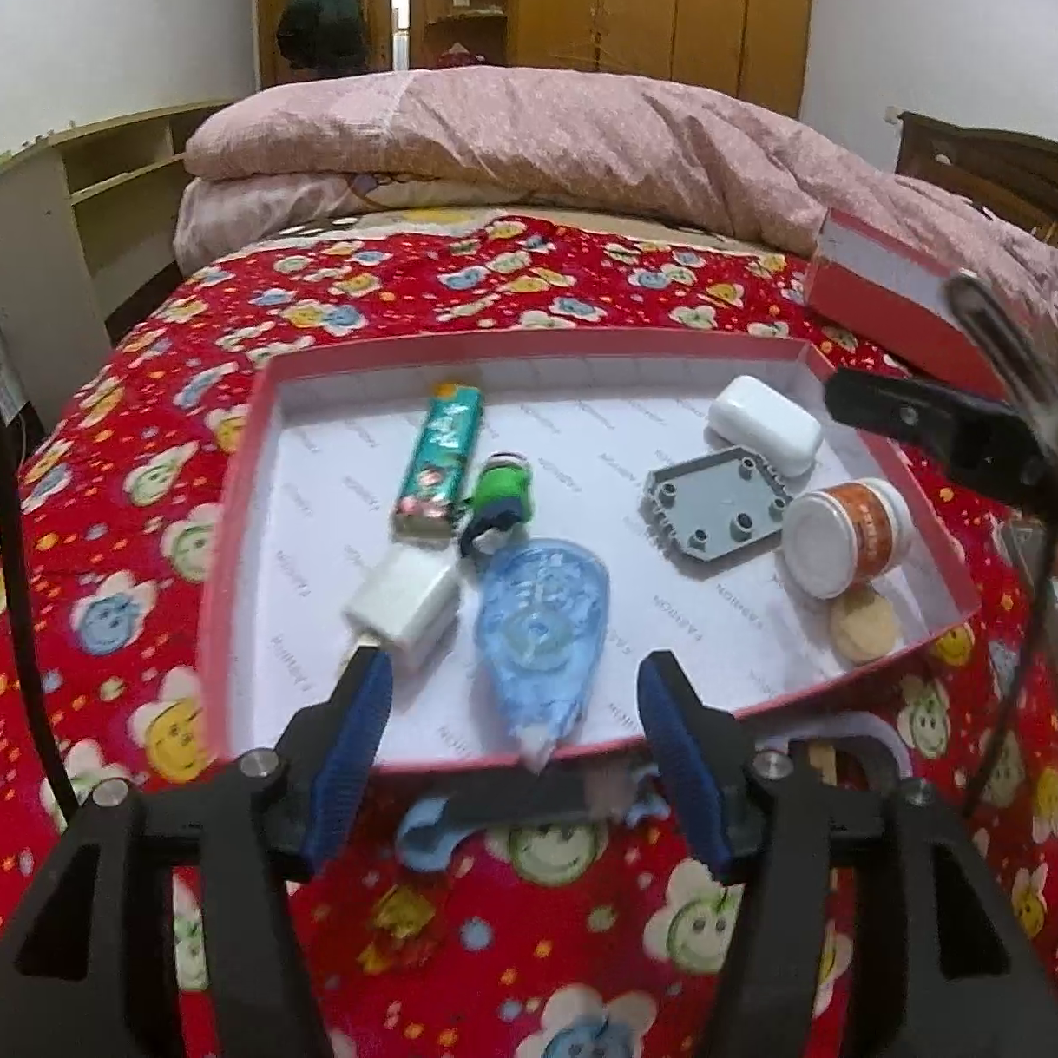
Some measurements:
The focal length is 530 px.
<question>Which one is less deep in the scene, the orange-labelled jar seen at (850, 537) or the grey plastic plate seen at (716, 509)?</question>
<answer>Pretty sure it's the orange-labelled jar.</answer>
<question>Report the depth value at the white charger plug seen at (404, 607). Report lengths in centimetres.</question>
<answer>It's about 15.0 centimetres away.</answer>
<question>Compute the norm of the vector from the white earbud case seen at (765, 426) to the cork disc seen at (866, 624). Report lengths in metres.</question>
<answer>Roughly 0.099 metres.</answer>
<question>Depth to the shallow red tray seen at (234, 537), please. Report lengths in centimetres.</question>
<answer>16.4 centimetres.</answer>
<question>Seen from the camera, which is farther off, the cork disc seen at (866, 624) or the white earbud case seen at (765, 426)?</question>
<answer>The farther one is the white earbud case.</answer>
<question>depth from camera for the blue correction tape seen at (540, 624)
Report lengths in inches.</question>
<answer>Its depth is about 5.8 inches.</answer>
